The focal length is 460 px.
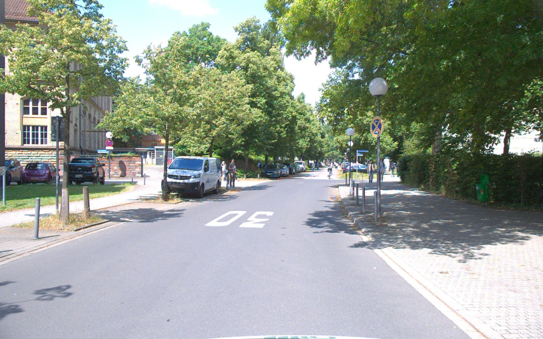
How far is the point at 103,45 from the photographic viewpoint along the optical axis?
11.1 m

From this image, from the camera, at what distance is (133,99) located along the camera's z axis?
1782 centimetres

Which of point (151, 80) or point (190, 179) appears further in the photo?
point (190, 179)

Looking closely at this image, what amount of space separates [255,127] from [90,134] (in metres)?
22.6

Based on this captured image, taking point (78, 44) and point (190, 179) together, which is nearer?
point (78, 44)

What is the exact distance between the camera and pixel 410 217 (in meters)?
12.7

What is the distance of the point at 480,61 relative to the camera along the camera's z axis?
38.6ft

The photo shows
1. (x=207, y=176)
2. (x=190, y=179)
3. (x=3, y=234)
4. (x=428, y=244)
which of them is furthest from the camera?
(x=207, y=176)

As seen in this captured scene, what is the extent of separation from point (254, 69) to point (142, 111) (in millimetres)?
23903

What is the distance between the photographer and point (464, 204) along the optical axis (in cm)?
1634

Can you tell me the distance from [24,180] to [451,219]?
83.2 ft

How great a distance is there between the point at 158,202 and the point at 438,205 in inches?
420

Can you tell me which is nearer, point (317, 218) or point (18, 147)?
point (317, 218)

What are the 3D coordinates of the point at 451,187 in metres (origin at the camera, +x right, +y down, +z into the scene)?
(8.38, 0.94, 21.79)

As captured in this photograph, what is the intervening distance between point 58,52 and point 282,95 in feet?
113

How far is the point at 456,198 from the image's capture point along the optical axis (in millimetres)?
19081

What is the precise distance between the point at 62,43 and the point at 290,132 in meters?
43.8

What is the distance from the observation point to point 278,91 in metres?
45.0

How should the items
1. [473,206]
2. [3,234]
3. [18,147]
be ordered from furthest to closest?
[18,147]
[473,206]
[3,234]

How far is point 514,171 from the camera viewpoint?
15.9 meters

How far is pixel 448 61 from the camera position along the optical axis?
10081mm

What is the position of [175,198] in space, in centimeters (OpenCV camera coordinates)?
(-432, 128, 1958)

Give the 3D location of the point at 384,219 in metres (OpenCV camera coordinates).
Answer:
(2.91, 1.35, 12.20)
